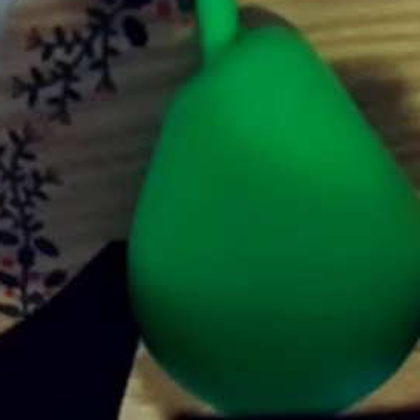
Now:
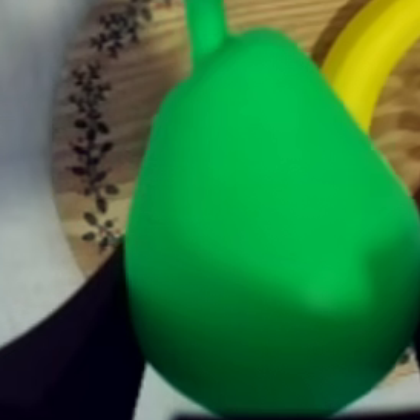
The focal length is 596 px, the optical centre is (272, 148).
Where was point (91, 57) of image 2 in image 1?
[15, 118]
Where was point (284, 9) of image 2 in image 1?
out of view
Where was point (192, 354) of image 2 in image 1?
on the gripper
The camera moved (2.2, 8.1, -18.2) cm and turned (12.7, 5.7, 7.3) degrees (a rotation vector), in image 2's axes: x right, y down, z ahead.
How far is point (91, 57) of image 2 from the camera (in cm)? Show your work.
In image 1: (15, 118)
Lens distortion: too large to triangulate
Depth by eye ≈ 31.3 cm
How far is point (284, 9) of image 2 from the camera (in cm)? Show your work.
In image 1: out of view, so can't triangulate
Depth by eye ≈ 33.8 cm
